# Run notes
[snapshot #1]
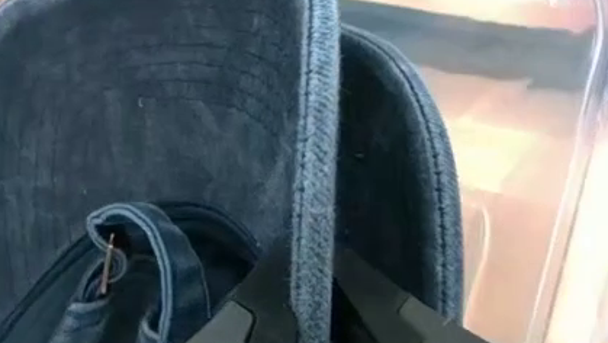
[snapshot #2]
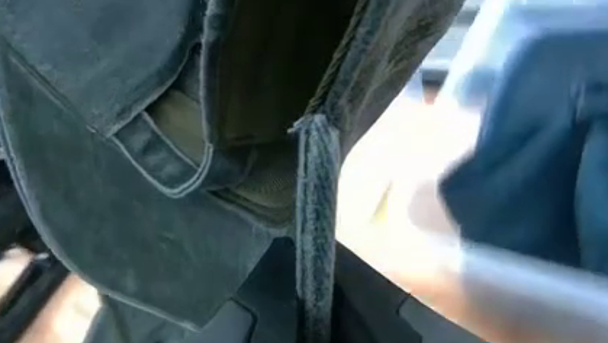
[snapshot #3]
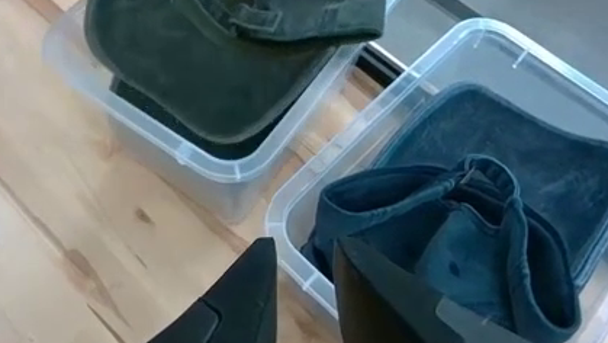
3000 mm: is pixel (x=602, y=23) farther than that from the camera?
No.
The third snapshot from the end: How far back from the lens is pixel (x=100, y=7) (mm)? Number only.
140
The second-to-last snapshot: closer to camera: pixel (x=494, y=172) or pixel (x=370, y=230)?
pixel (x=494, y=172)
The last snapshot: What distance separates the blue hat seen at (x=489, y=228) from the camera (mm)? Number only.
323
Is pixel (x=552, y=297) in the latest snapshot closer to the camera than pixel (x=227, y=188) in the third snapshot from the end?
No.
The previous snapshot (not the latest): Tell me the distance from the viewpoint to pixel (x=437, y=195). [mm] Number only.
325
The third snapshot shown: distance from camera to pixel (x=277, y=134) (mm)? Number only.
321
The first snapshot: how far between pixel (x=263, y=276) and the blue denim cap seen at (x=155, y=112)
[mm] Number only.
92
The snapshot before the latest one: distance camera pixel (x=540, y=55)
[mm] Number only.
362
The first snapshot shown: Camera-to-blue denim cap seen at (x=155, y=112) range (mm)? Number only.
154
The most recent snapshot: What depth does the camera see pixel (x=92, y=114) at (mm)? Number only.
468
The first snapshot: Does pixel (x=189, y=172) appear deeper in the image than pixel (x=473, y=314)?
No.
